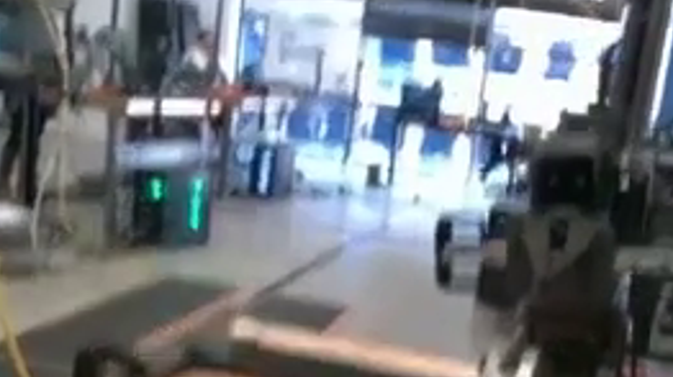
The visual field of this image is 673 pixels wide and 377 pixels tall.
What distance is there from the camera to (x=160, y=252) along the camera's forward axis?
446.9cm

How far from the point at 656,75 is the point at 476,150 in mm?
4554

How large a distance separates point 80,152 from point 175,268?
94.6 centimetres

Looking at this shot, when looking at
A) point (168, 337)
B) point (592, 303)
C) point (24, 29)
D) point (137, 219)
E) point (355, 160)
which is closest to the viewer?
point (592, 303)

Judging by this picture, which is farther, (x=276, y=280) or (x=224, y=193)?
(x=224, y=193)

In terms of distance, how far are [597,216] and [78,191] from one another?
4.392 m

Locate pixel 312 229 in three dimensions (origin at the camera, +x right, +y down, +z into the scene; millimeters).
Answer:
(-147, 274, 5397)

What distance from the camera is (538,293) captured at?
1.790 ft

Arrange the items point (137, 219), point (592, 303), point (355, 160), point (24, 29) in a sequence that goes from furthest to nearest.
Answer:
1. point (355, 160)
2. point (137, 219)
3. point (24, 29)
4. point (592, 303)

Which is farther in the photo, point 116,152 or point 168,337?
point 116,152

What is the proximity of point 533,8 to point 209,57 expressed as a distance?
2136 mm

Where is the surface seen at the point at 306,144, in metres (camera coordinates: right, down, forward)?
(-0.191, -0.287, 5.889)

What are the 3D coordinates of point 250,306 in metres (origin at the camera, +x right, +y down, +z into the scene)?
(-0.375, 0.528, 3.695)

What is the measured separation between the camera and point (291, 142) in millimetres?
5882

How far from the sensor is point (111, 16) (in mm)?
5198

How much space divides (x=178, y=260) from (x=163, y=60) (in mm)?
1529

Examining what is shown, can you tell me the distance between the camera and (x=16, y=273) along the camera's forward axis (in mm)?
3804

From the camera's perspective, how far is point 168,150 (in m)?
4.805

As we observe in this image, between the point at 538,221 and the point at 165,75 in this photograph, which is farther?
the point at 165,75

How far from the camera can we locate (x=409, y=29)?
5.681m

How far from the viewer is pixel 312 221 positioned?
556.6 centimetres

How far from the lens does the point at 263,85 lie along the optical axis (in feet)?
18.897

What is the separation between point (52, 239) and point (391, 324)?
5.795 ft
